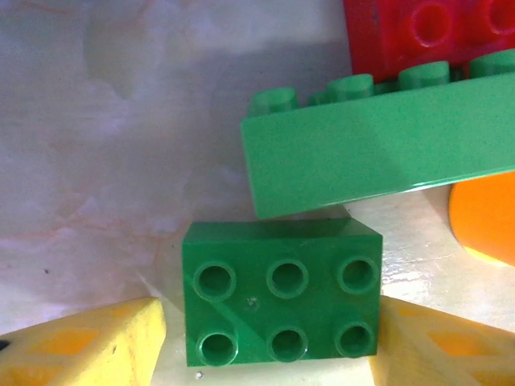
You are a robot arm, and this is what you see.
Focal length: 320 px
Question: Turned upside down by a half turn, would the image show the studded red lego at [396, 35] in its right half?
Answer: no

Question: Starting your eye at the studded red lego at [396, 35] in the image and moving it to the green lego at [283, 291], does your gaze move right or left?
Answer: left

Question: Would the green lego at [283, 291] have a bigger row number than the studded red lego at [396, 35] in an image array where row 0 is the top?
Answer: yes

